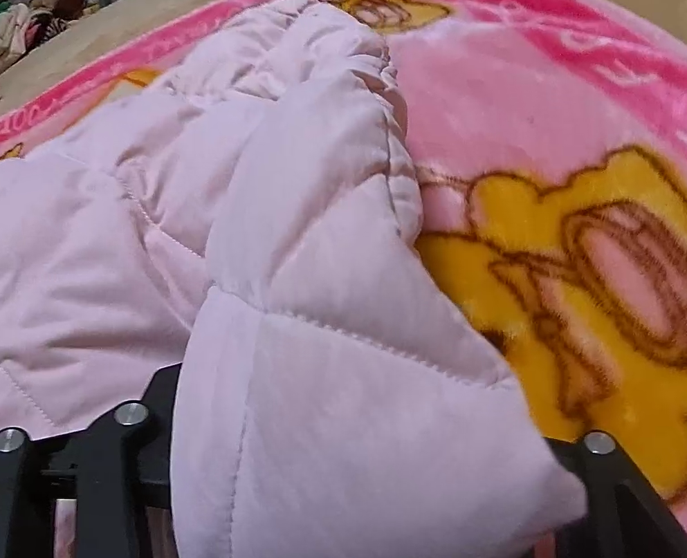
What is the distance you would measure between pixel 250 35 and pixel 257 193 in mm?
139

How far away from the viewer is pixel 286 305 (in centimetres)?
8.6

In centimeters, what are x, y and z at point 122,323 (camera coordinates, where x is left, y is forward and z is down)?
(5.8, 10.2, 1.3)

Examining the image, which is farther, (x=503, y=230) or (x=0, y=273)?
(x=503, y=230)

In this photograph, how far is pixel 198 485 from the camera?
6.4 cm

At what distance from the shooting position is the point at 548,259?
17.5 cm

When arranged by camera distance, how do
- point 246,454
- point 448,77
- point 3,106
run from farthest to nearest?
point 3,106 > point 448,77 > point 246,454

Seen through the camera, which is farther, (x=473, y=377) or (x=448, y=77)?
(x=448, y=77)

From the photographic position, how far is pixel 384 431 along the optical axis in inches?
2.75

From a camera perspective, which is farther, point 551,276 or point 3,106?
point 3,106

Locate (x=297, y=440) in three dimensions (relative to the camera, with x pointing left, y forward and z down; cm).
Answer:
(0.7, 6.9, 2.8)

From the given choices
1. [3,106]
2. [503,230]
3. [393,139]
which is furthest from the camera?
[3,106]

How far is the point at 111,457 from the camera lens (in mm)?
62

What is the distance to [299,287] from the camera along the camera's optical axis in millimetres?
87

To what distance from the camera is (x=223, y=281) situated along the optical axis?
9.8 centimetres

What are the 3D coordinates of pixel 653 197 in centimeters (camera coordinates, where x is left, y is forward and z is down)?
(-15.9, 17.1, -3.5)

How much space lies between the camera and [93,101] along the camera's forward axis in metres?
0.484

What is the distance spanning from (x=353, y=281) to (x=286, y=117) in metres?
0.063

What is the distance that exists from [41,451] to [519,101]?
0.940 ft

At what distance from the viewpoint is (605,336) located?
146 millimetres

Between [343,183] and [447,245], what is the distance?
11.0 centimetres

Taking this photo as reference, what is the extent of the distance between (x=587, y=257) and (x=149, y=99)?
212mm
